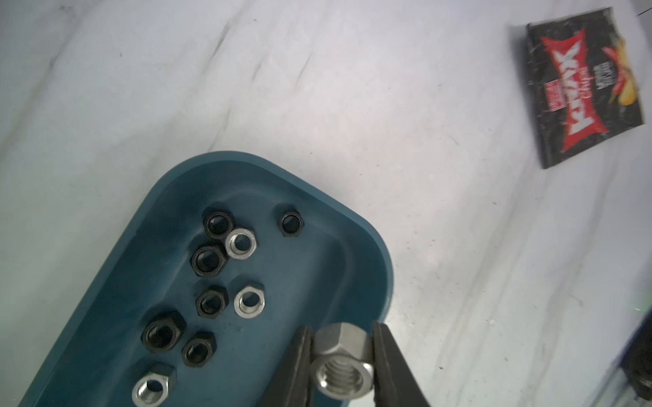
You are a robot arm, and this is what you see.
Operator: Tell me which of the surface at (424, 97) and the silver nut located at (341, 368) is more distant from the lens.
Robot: surface at (424, 97)
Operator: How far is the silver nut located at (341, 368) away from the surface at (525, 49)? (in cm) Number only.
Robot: 37.5
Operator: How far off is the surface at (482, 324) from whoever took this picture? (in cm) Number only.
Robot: 25.6
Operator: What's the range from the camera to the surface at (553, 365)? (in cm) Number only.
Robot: 28.1
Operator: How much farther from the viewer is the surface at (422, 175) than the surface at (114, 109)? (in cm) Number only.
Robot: 6.4
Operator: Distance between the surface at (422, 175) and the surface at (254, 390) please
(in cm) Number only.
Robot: 24.4
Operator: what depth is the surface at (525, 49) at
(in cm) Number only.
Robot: 27.5
